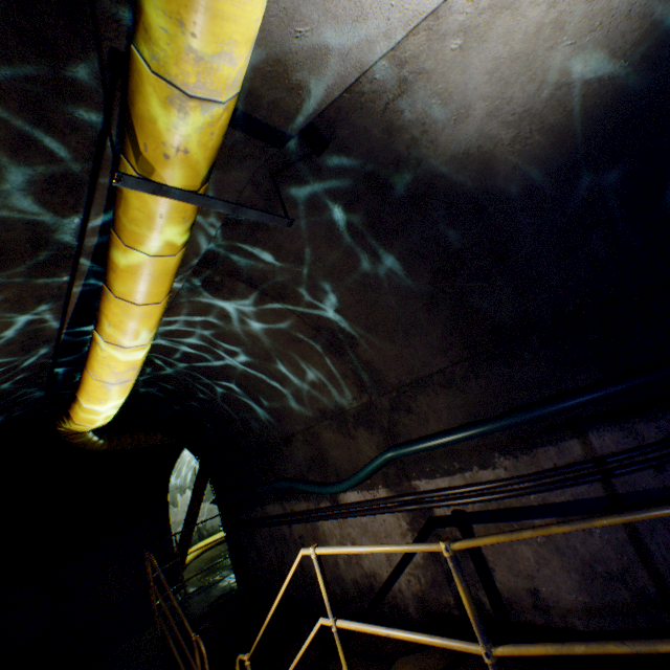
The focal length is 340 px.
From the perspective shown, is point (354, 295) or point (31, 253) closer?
point (31, 253)

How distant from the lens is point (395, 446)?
3633 mm

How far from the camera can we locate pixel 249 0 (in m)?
1.14

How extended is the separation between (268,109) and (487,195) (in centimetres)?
170

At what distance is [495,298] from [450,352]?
0.61 m

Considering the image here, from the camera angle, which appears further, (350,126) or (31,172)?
(350,126)

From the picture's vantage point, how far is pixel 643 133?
95.1 inches

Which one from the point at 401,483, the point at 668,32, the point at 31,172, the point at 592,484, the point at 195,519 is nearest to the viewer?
the point at 31,172

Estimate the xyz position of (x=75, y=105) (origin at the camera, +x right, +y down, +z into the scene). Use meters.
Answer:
(-1.26, -1.11, 1.62)

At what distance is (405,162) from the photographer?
8.00ft

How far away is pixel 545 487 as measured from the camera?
272 cm

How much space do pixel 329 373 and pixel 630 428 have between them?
2.80 meters

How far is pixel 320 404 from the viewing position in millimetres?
4387

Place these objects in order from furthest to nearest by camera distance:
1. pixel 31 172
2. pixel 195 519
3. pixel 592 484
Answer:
1. pixel 195 519
2. pixel 592 484
3. pixel 31 172

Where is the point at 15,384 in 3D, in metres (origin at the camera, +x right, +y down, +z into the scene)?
(-3.78, 0.59, 3.96)

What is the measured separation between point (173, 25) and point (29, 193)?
141 cm

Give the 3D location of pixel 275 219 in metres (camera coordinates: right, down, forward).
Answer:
(-0.39, -0.76, 2.19)

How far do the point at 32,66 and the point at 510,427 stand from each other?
3672 millimetres

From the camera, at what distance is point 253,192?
251 cm

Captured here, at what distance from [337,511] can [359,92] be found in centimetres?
455

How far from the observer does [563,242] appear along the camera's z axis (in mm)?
2664

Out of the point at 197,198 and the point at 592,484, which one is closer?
the point at 197,198

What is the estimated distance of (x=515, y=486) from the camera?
290 cm
